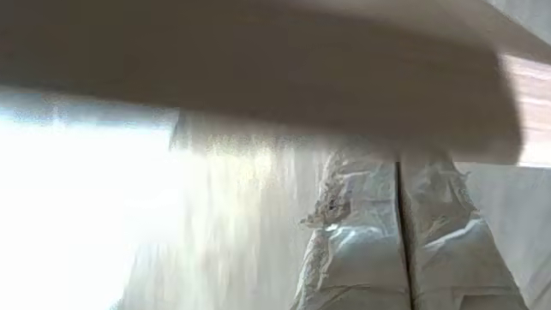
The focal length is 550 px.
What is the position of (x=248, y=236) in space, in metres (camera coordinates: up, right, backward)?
(-0.068, -0.021, -0.462)

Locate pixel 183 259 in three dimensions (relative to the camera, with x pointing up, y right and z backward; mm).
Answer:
(-110, -94, -590)

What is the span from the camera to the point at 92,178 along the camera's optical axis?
65.3cm

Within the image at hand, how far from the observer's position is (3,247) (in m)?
0.66

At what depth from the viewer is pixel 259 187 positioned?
1.466 feet

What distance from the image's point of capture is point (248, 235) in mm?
462

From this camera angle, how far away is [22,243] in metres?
0.67

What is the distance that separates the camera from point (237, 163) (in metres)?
0.49

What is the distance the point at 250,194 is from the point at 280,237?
0.06 metres

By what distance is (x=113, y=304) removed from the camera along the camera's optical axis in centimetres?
80.6

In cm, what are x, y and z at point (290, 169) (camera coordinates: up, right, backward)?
(-1.1, 1.2, -40.7)

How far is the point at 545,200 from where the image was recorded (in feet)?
0.70

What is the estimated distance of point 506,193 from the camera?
0.23m
